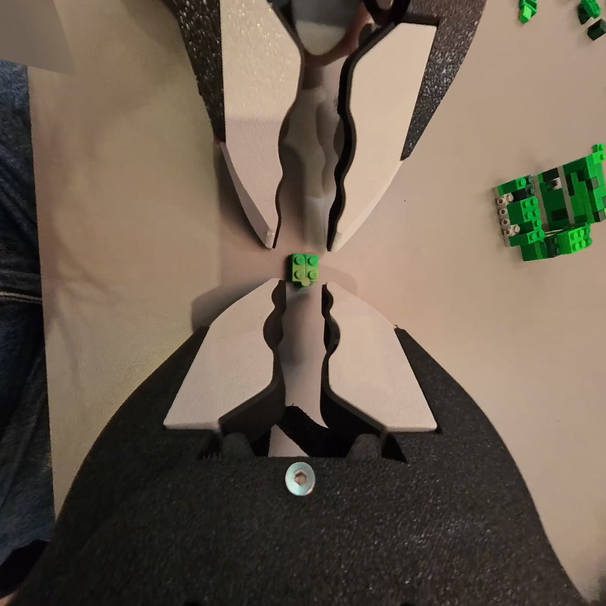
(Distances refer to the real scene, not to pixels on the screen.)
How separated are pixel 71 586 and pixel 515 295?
0.894 feet

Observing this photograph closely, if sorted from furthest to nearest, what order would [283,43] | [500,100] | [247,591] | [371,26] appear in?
1. [500,100]
2. [371,26]
3. [283,43]
4. [247,591]

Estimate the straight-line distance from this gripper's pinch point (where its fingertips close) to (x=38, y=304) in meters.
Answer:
0.177

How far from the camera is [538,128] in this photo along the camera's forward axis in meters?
0.209

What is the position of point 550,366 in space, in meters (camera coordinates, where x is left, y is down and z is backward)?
(-0.216, 0.056, -0.222)

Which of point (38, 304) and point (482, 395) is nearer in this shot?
point (38, 304)

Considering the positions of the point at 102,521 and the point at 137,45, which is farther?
the point at 137,45

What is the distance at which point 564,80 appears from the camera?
0.215 metres

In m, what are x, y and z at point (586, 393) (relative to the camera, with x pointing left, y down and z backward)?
(-0.265, 0.084, -0.238)

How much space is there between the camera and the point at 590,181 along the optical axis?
0.181 m

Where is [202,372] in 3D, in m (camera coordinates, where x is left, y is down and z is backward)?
(0.030, 0.021, -0.076)

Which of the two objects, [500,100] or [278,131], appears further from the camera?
[500,100]

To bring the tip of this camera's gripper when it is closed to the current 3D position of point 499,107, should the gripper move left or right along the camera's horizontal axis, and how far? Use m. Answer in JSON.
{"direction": "right", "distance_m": 0.151}

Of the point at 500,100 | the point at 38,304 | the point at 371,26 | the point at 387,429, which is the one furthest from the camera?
the point at 500,100

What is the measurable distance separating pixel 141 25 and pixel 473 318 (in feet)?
0.880

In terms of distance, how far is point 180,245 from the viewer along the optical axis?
0.442 ft

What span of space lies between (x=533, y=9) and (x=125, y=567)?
37.3cm

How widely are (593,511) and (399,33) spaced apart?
41.6 centimetres

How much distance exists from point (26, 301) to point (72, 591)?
184mm

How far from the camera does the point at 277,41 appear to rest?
0.273 feet

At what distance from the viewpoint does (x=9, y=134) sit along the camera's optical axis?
0.575ft

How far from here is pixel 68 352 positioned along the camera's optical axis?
0.122 m

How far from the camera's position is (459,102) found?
185 mm

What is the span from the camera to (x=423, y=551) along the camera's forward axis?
1.61 inches

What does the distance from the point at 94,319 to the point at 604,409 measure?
1.391ft

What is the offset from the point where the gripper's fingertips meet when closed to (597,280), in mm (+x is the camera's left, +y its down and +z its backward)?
(-274, -11, -94)

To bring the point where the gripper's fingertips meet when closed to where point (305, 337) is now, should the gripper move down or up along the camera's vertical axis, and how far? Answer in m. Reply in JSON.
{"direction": "down", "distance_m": 0.031}
